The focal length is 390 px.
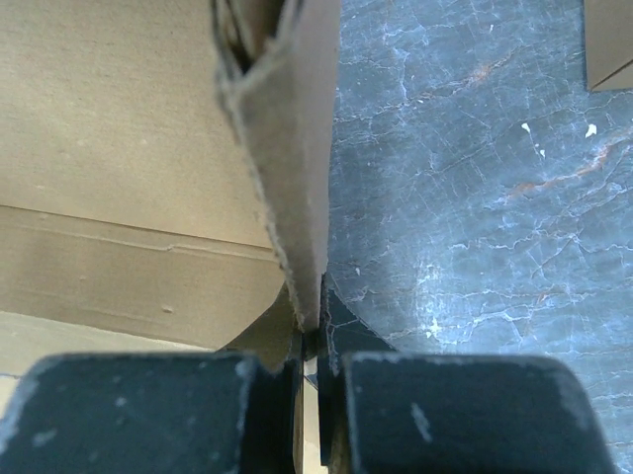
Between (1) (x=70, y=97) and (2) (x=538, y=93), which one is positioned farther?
(2) (x=538, y=93)

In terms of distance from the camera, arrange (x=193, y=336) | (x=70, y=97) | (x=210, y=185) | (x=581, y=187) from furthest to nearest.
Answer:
(x=581, y=187)
(x=193, y=336)
(x=210, y=185)
(x=70, y=97)

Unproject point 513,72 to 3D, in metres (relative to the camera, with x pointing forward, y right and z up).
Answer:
(0.307, 0.159, 0.133)

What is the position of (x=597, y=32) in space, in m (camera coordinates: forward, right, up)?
(0.279, 0.205, 0.151)

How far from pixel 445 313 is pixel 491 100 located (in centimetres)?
17.8

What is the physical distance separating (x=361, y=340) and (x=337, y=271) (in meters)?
0.25

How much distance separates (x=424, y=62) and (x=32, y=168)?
288 millimetres

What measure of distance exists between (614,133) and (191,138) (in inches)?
12.50

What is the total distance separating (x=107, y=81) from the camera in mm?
128

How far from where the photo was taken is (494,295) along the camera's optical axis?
31.3cm

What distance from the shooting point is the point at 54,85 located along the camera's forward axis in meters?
0.13

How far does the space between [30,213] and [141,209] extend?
0.08 meters

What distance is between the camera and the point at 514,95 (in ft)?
1.01

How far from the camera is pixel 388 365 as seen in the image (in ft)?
0.11

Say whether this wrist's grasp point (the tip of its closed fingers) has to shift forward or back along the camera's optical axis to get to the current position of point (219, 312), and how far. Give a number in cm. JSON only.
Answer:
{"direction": "forward", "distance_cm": 5.2}

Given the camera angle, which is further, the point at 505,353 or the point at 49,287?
the point at 505,353

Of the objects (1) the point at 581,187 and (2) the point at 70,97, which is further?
(1) the point at 581,187

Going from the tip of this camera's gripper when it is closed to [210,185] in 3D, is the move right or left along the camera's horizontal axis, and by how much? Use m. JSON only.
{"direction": "left", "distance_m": 0.045}

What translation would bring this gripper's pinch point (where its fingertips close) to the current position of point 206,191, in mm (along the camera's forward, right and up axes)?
(26, -48, 38)

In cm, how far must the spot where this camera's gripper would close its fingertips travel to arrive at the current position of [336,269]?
18.8

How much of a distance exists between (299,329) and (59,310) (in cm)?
17.8

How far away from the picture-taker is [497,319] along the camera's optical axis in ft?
1.03

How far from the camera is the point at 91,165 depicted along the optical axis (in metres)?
0.17

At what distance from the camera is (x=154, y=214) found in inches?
7.90

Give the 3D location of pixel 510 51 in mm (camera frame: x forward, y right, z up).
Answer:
(307, 156, 150)

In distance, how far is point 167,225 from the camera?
0.682 feet

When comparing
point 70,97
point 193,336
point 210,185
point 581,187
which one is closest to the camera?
point 70,97
